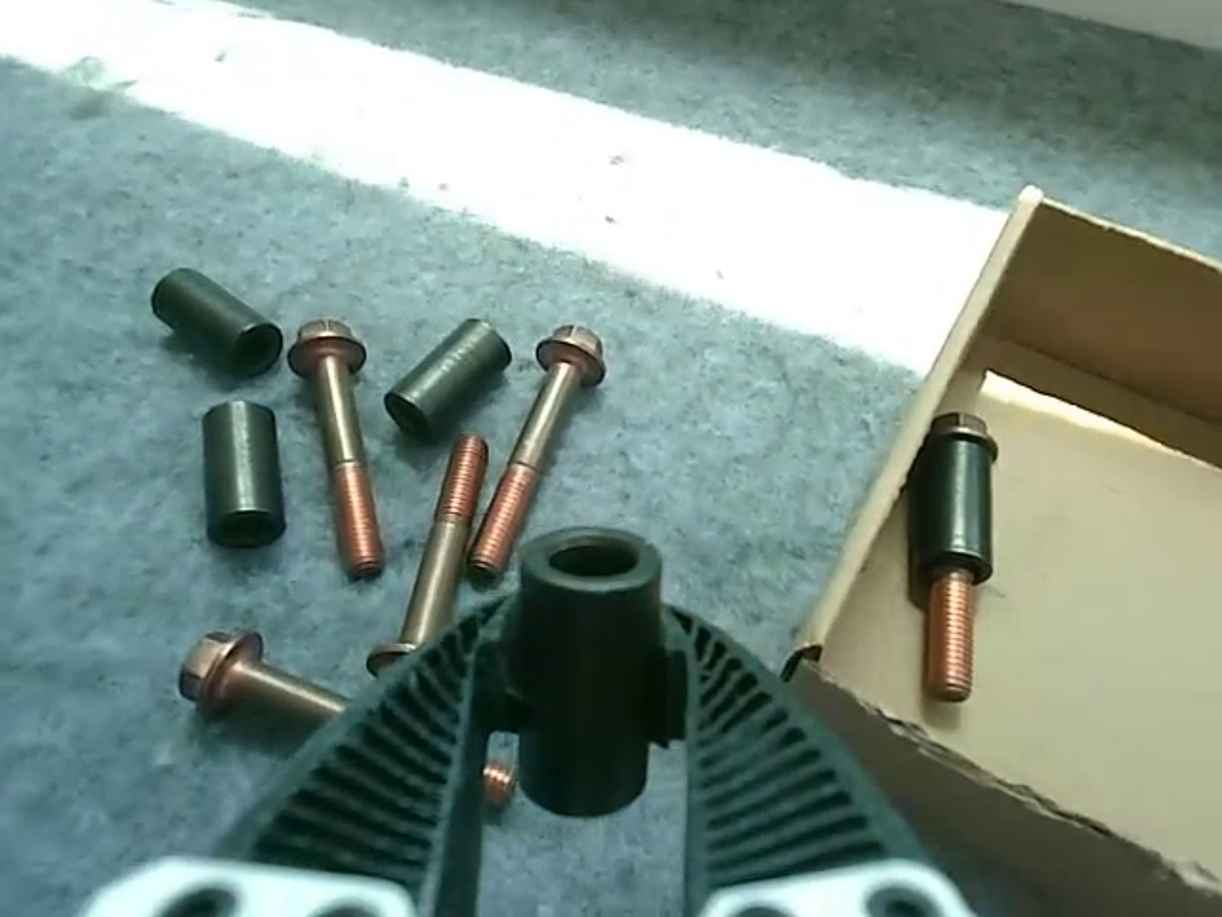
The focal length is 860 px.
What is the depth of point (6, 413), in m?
0.232
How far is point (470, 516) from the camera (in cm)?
21.8
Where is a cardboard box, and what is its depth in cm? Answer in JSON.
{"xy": [1075, 772], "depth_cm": 19.5}
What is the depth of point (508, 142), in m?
0.310
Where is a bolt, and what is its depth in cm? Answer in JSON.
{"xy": [329, 354], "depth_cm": 23.6}
